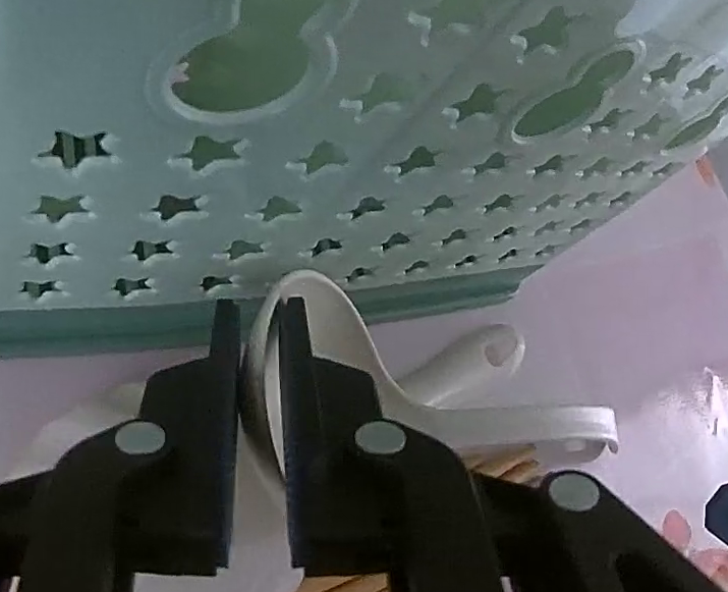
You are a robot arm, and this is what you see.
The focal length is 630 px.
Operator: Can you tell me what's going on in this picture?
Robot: A black two-jaw gripper is around a white spoon-like utensil beside a pale green plastic basket with star-shaped holes, on a pinkish surface.
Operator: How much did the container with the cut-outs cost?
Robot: I can't tell its price from the photo.
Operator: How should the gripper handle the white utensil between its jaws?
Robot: Hold it firmly but gently, and keep it from knocking against the basket while moving it.
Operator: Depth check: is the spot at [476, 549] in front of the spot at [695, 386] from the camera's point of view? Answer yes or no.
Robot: Yes
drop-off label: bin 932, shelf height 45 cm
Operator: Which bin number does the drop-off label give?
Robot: The label gives bin 932.
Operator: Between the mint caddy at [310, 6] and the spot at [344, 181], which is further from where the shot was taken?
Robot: spot at [344, 181]
